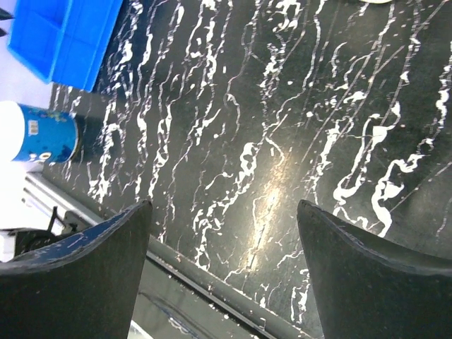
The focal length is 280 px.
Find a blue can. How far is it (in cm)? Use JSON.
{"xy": [47, 132], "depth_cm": 52.5}
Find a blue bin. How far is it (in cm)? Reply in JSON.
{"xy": [43, 35], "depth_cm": 59.3}
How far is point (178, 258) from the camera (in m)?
0.447
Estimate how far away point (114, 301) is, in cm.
9.9
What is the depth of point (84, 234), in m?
0.097
